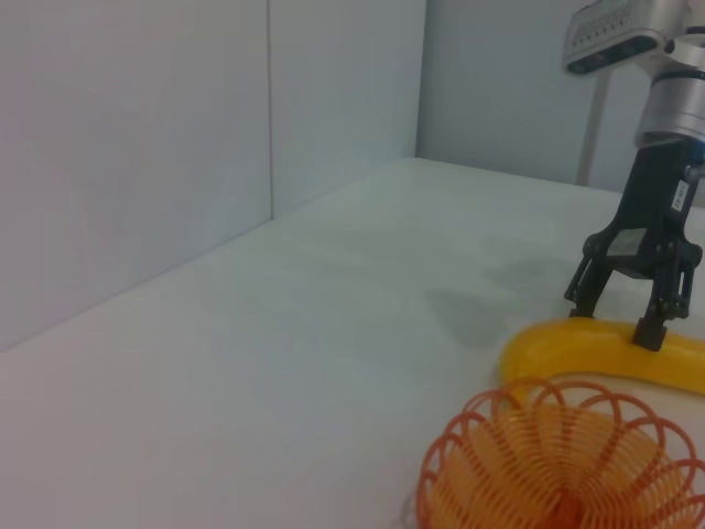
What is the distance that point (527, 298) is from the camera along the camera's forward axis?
58.1 cm

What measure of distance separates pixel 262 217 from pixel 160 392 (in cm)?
30.3

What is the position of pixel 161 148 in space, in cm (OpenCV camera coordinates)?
(-15.2, -9.9, 56.0)

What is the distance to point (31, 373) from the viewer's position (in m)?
0.46

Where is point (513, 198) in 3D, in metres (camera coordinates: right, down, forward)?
(0.206, -0.084, 0.821)

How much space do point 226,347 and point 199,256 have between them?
167 mm

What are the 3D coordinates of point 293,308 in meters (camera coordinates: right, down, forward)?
(-0.042, 0.033, 0.553)

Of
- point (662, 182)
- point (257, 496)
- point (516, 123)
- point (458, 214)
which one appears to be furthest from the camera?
point (516, 123)

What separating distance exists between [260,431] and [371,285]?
0.21 metres

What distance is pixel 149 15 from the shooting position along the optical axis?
51.6 centimetres

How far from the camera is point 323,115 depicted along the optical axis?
2.487 ft

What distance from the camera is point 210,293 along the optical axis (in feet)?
1.88

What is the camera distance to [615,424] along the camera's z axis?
36.4 centimetres

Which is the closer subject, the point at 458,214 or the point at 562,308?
the point at 562,308

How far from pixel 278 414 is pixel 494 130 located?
64.2cm

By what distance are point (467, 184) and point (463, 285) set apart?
30.0cm

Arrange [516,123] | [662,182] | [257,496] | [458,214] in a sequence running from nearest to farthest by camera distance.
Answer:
[257,496], [662,182], [458,214], [516,123]

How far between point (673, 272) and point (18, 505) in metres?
0.41

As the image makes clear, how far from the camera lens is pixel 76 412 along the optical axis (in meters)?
0.42

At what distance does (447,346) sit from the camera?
1.654ft

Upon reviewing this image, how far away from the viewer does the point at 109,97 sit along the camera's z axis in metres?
0.50

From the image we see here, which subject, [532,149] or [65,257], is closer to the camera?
[65,257]

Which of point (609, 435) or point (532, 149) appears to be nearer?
point (609, 435)
